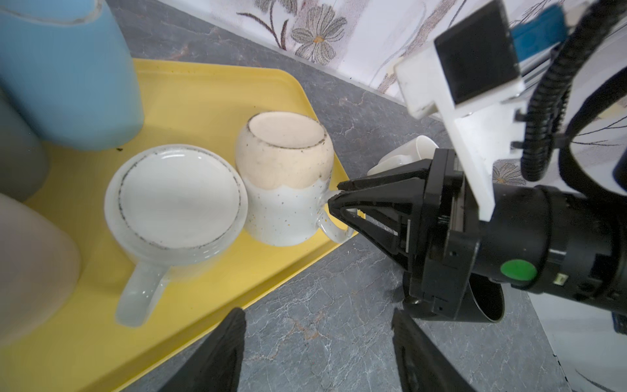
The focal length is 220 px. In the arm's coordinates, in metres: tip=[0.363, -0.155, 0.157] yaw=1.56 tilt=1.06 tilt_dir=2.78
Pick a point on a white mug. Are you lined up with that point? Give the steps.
White mug: pixel (284, 146)
Where the gripper would land if lowered vertically: (237, 321)
Offset right in the image ≈ -0.010 m, after correcting for the viewing angle (in raw pixels, the point is right of the landing spot)
Offset up in the image ≈ 0.107 m
Image right, in the arm's axes = (cos(yaw), sin(yaw)) = (cos(1.56), sin(1.56)) = (0.011, 1.000)
Image up, in the arm's axes = (-sin(yaw), cos(yaw)) = (-1.000, 0.011)
Move = offset right × image right + offset up × image up = -0.010 × (0.011, 1.000) + 0.107 × (-1.000, 0.011) = (-0.107, -0.009) m
Target = tip + move = (0.363, -0.155) + (-0.107, -0.009) = (0.256, -0.164) m
Distance to move = √((-0.107)² + (-0.009)²) = 0.107 m
Lined up (within 0.02 m)? 0.107 ≥ 0.02, so no
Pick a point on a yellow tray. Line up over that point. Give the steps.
Yellow tray: pixel (81, 353)
Where the gripper would land if lowered vertically: (237, 321)
Offset right in the image ≈ -0.101 m
Offset up in the image ≈ -0.016 m
Image right, in the arm's axes = (cos(yaw), sin(yaw)) = (cos(1.56), sin(1.56)) = (0.011, 1.000)
Image up, in the arm's axes = (-sin(yaw), cos(yaw)) = (-1.000, 0.011)
Move = offset right × image right + offset up × image up = -0.101 × (0.011, 1.000) + (-0.016) × (-1.000, 0.011) = (0.015, -0.101) m
Target = tip + move = (0.363, -0.155) + (0.015, -0.101) = (0.378, -0.256) m
Distance to move = √(0.015² + (-0.101)²) = 0.102 m
Already lined up (within 0.02 m)? 0.102 ≥ 0.02, so no
